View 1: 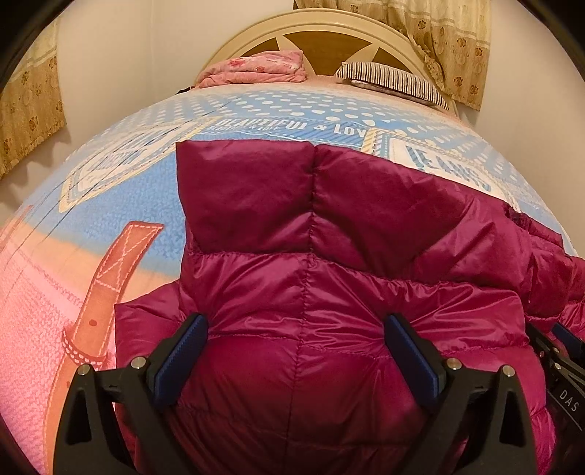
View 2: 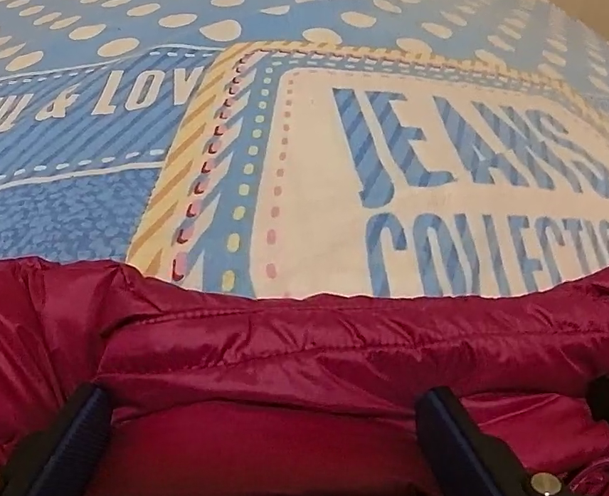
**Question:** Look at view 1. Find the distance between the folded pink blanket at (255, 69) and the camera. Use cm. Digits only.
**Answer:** 84.7

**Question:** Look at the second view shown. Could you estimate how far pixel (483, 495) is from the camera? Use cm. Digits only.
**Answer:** 6.9

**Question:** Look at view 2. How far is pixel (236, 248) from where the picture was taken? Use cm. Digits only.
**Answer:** 15.1

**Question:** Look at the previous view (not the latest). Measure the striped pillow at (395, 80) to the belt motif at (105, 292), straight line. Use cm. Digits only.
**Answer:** 138.1

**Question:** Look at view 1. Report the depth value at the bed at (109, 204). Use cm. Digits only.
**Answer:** 19.9

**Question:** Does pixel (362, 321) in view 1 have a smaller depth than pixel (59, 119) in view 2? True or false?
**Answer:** true

